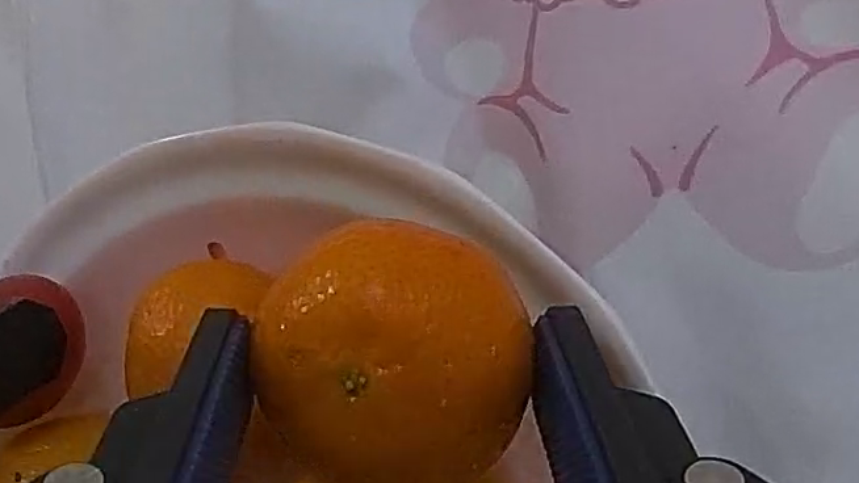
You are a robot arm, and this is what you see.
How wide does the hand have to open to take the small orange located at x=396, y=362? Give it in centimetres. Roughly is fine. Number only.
4
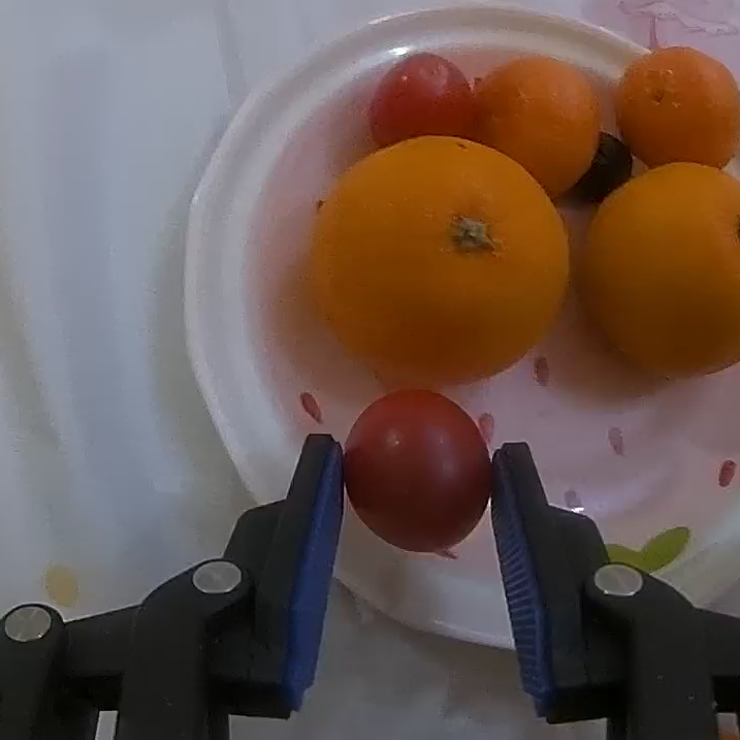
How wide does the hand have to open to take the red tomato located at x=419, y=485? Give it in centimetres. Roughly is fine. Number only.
3
